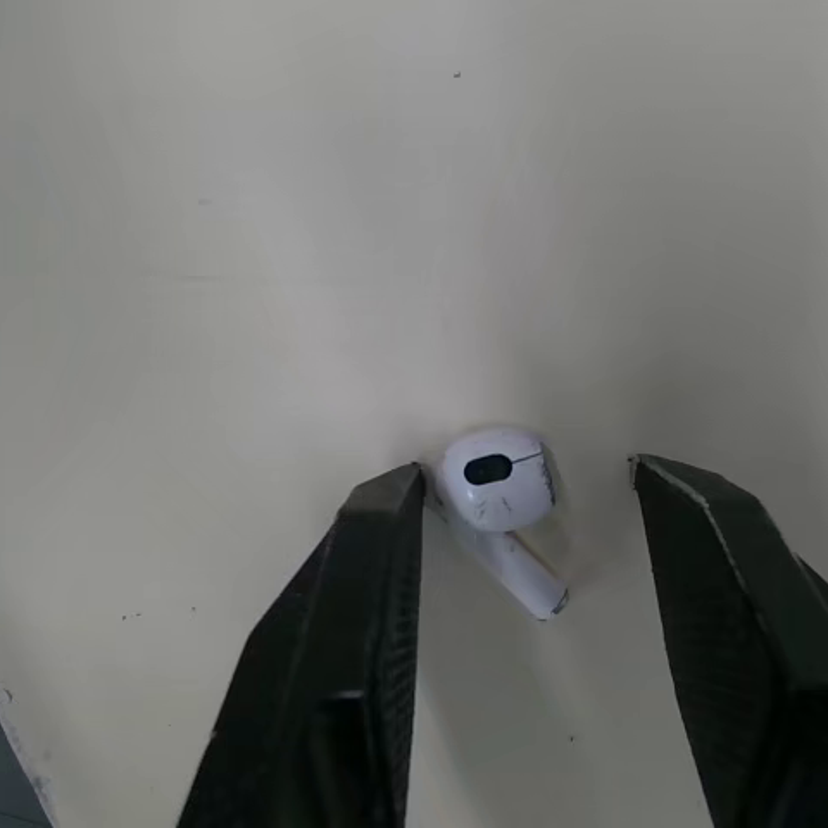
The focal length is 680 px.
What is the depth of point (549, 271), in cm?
9.7
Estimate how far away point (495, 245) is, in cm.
9.7
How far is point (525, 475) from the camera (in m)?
0.095
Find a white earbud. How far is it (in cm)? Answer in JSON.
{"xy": [495, 487], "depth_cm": 9.4}
